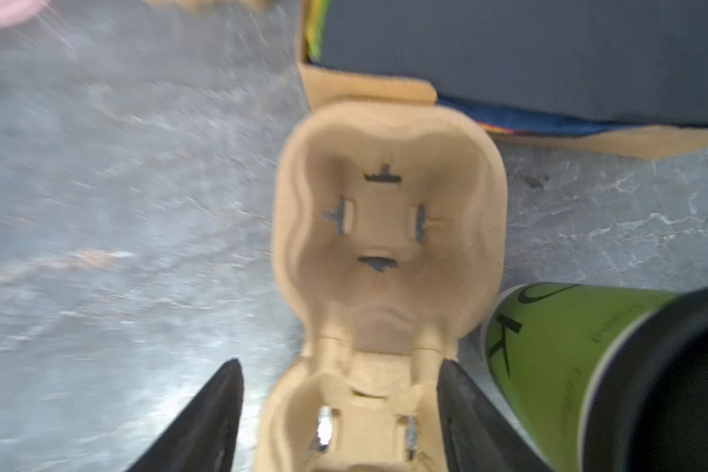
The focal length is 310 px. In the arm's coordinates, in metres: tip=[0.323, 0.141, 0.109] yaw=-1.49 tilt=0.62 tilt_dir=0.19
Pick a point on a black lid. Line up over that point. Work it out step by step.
Black lid: pixel (683, 426)
Going straight down, the gripper lands at: (343, 334)
Error right in the image ~ 0.076 m
Error up in the image ~ 0.001 m
Image right, in the arm's axes = (cos(yaw), sin(yaw)) = (cos(-1.49), sin(-1.49)) = (0.081, -0.997)
Image up, in the arm's axes = (-sin(yaw), cos(yaw)) = (0.997, 0.081)
Move = error right * image right + error up * image up = 0.076 * (0.081, -0.997) + 0.001 * (0.997, 0.081) = (0.007, -0.076) m
Goal = tip + move = (0.323, 0.141) + (0.007, -0.076) = (0.330, 0.065) m
Length of the move = sqrt(0.007**2 + (-0.076)**2) = 0.076 m
Lined up before moving (within 0.02 m)? 0.076 >= 0.02, so no
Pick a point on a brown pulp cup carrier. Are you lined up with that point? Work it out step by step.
Brown pulp cup carrier: pixel (388, 230)
Going straight down, the gripper lands at: (343, 334)
Error right in the image ~ 0.024 m
Error up in the image ~ 0.047 m
Image right, in the arm's axes = (cos(yaw), sin(yaw)) = (cos(-1.49), sin(-1.49)) = (0.081, -0.997)
Image up, in the arm's axes = (-sin(yaw), cos(yaw)) = (0.997, 0.081)
Move = error right * image right + error up * image up = 0.024 * (0.081, -0.997) + 0.047 * (0.997, 0.081) = (0.049, -0.020) m
Goal = tip + move = (0.323, 0.141) + (0.049, -0.020) = (0.372, 0.121) m
Length of the move = sqrt(0.049**2 + (-0.020)**2) = 0.053 m
Lined up (within 0.02 m)? 0.053 >= 0.02, so no
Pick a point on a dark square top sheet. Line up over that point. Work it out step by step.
Dark square top sheet: pixel (628, 26)
Going straight down, the gripper lands at: (343, 334)
Error right in the image ~ 0.130 m
Error up in the image ~ 0.131 m
Image right, in the arm's axes = (cos(yaw), sin(yaw)) = (cos(-1.49), sin(-1.49)) = (0.081, -0.997)
Image up, in the arm's axes = (-sin(yaw), cos(yaw)) = (0.997, 0.081)
Move = error right * image right + error up * image up = 0.130 * (0.081, -0.997) + 0.131 * (0.997, 0.081) = (0.141, -0.119) m
Goal = tip + move = (0.323, 0.141) + (0.141, -0.119) = (0.464, 0.022) m
Length of the move = sqrt(0.141**2 + (-0.119)**2) = 0.185 m
Lined up before moving (within 0.02 m)? 0.185 >= 0.02, so no
